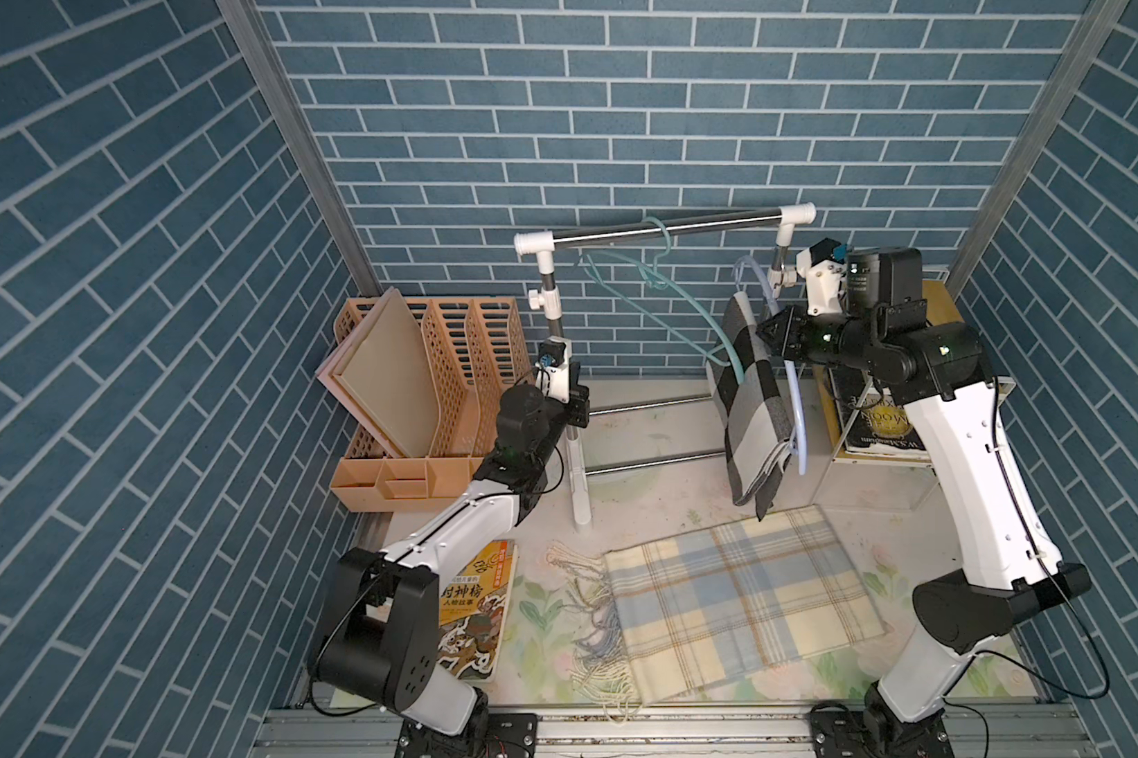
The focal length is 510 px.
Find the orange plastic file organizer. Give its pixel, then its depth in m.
(460, 370), 1.130 m
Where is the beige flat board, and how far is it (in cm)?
(393, 383), 96.9 cm
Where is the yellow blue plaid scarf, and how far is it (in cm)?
(717, 603), 87.9 cm
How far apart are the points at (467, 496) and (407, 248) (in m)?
0.65
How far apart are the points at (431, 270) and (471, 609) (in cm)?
66.7
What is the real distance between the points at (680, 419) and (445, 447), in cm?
51.1
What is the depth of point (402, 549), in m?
0.49
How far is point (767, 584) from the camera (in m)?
0.90
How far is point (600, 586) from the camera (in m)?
0.91
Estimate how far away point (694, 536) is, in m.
0.96
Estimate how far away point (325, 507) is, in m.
0.92
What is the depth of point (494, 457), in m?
0.69
